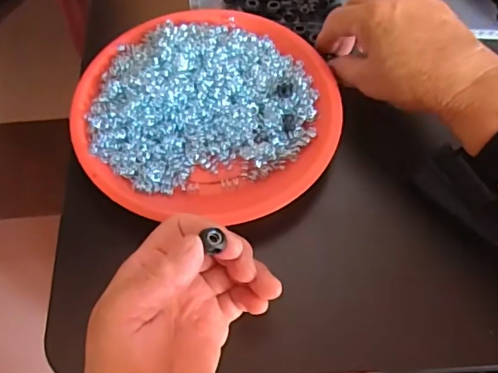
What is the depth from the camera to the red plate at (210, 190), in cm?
38.7
